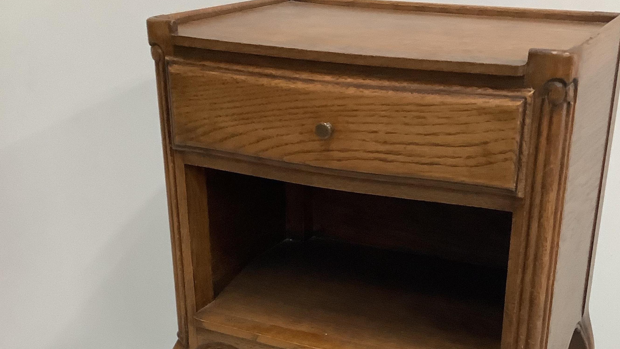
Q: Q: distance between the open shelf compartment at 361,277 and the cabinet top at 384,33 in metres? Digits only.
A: 0.255
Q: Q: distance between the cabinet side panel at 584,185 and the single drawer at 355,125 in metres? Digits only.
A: 0.225
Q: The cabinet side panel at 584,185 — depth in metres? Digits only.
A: 1.065
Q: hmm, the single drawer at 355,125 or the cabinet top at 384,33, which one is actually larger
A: cabinet top
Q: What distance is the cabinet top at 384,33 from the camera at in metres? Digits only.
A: 1.096
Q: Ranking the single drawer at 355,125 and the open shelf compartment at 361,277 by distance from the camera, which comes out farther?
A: open shelf compartment
